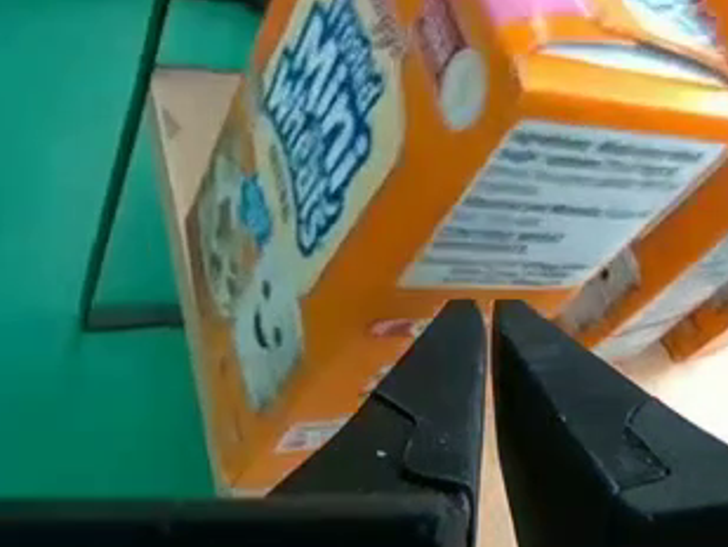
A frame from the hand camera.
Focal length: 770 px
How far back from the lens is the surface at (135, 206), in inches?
15.2 in
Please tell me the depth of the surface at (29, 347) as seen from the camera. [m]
0.326 m
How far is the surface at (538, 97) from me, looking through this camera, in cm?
8.5 cm
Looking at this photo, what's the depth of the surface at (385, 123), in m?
0.110 m
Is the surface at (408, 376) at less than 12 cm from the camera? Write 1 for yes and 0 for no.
1
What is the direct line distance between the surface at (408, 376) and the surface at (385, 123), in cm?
4.3 cm
